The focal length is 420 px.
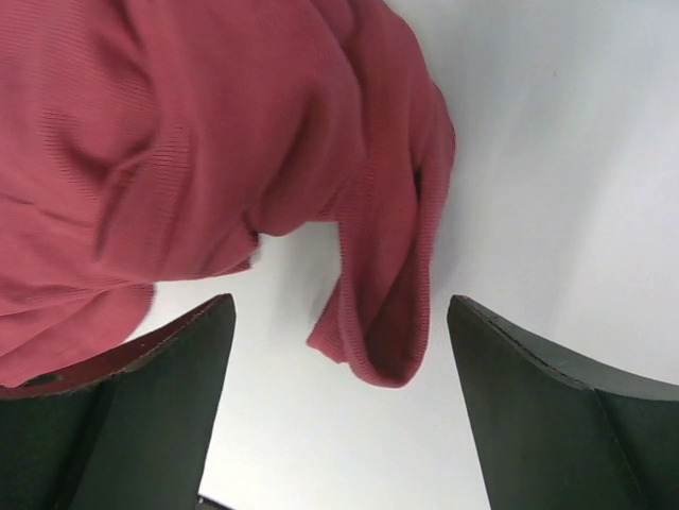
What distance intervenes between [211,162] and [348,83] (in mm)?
54

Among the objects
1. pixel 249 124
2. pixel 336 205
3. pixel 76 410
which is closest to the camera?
pixel 76 410

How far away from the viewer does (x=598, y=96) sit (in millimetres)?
169

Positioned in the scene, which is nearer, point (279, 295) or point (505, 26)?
point (505, 26)

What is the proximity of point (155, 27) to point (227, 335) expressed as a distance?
0.352 feet

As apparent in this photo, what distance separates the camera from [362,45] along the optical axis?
0.150 metres

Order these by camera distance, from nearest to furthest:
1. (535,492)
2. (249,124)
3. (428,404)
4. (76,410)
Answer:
(76,410) → (535,492) → (249,124) → (428,404)

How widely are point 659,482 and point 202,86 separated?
14.8cm

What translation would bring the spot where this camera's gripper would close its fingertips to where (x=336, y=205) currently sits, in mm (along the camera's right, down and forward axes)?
(-2, -37, 13)

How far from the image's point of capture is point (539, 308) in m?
0.194

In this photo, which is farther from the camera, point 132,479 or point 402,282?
point 402,282

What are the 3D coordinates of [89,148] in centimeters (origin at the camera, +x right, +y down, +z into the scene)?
(-9.8, -4.2, 15.8)

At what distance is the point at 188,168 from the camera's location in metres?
0.144

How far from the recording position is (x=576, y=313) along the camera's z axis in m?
0.192

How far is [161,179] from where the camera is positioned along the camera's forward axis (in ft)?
0.480

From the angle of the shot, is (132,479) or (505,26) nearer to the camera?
(132,479)

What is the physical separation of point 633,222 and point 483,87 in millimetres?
88

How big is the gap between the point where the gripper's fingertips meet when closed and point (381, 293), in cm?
2.7

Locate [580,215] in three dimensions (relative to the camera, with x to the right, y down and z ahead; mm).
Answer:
(104, -19, 181)

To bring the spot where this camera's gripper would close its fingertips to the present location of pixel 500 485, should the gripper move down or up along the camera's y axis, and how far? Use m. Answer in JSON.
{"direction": "down", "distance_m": 0.040}

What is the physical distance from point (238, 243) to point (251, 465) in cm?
14.9

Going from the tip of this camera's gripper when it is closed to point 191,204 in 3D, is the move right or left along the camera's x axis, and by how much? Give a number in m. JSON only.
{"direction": "left", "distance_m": 0.053}

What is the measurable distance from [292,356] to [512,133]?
0.152 meters

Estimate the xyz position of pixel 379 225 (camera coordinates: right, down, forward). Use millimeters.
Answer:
(14, -13, 164)

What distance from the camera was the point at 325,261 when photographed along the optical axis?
0.204 meters

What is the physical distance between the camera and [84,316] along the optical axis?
226 mm

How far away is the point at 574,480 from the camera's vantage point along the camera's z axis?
0.071m
